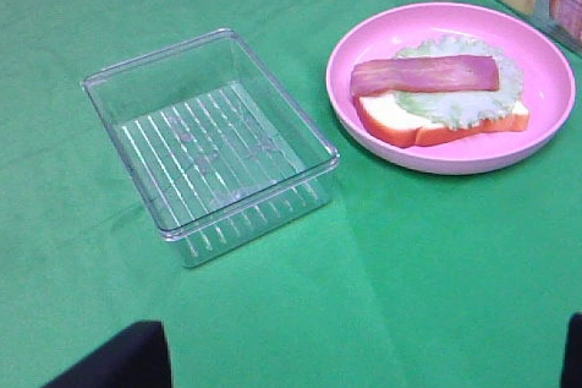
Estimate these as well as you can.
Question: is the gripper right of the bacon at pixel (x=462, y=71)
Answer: No

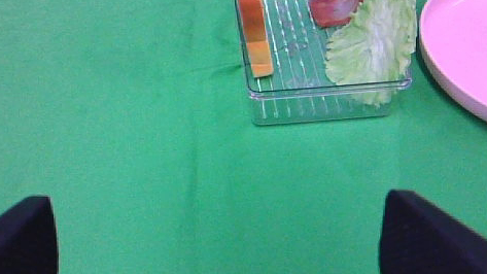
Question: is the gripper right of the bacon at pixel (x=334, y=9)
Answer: No

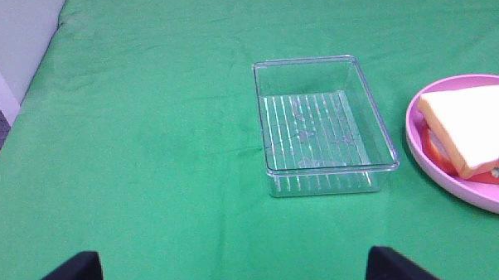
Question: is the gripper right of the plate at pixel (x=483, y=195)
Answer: No

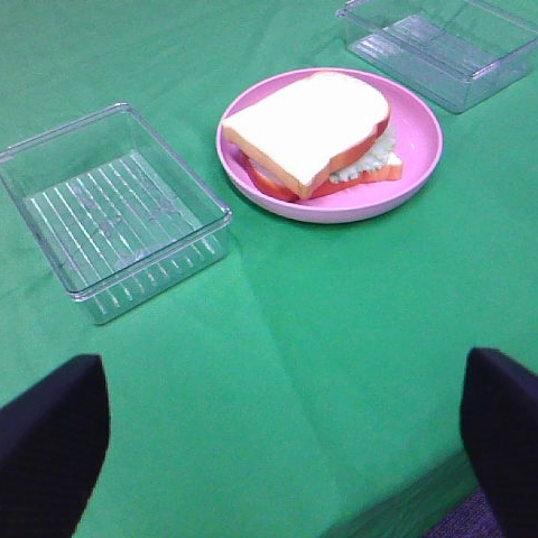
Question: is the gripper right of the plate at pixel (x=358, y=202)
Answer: No

